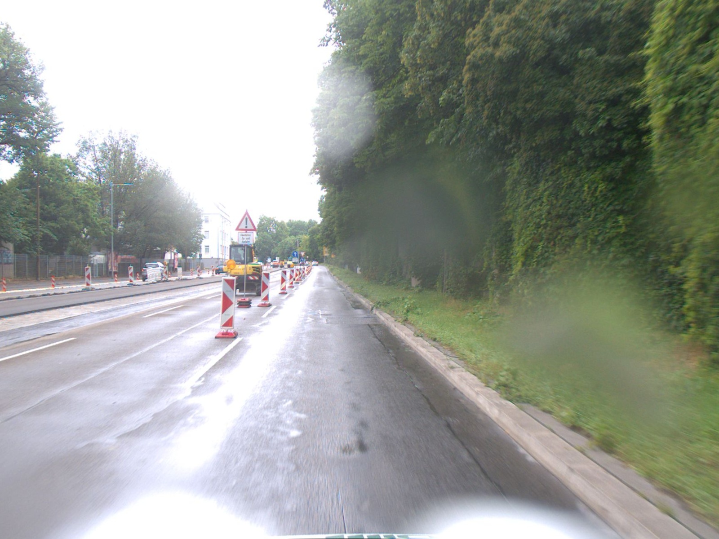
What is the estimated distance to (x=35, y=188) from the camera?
6152cm

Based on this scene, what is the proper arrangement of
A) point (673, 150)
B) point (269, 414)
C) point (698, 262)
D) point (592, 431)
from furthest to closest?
point (673, 150)
point (698, 262)
point (269, 414)
point (592, 431)

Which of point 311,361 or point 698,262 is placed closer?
point 698,262

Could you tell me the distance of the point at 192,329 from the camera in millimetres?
17413

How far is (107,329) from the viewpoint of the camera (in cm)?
1743

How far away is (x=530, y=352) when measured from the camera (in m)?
10.0

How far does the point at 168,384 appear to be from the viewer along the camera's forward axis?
31.2 feet

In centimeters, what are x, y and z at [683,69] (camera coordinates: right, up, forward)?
(385, 227, 869)

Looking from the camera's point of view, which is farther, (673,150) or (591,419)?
(673,150)

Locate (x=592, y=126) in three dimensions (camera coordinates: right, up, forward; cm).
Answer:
(417, 243, 1303)

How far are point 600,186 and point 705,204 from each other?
18.1 ft

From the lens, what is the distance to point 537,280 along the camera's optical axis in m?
15.2

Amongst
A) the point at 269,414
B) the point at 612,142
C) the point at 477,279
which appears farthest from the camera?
the point at 477,279

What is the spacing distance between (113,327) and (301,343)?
6.17m

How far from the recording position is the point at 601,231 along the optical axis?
13736 mm

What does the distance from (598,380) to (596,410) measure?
1802 millimetres

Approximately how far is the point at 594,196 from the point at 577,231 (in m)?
0.74

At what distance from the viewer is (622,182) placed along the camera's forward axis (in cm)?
1351

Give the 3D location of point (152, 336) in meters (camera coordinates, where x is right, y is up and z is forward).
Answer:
(-4.61, -1.43, 16.04)

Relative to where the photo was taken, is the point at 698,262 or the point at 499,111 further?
the point at 499,111

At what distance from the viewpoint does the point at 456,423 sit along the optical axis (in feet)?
24.0

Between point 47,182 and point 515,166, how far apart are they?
65679mm

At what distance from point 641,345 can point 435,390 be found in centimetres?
279
